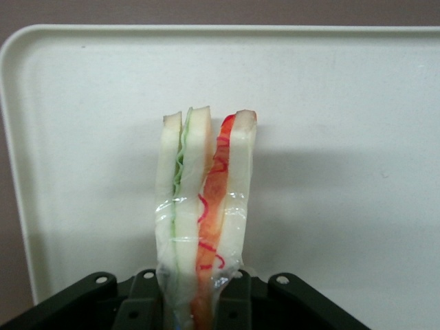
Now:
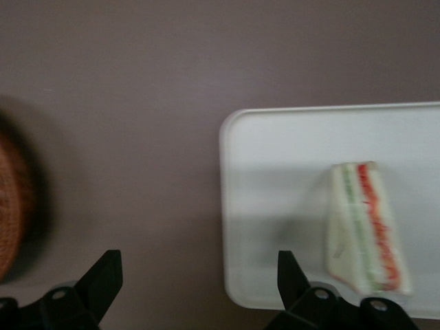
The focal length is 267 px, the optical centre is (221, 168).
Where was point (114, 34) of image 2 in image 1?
out of view
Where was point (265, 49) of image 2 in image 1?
out of view
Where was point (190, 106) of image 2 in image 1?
out of view
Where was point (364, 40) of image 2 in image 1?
out of view
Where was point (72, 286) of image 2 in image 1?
on the gripper
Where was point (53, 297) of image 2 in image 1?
on the gripper
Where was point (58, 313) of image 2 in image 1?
on the gripper
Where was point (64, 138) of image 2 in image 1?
out of view
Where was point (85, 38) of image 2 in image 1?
out of view
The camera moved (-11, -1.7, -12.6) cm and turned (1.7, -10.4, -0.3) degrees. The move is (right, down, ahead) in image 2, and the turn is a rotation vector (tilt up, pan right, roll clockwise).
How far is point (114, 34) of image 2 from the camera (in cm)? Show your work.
Match in image 1: out of view, so can't triangulate
Depth by eye: about 34.0 cm
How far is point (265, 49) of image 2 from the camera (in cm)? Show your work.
Match in image 1: out of view, so can't triangulate
Depth by eye: about 31.9 cm
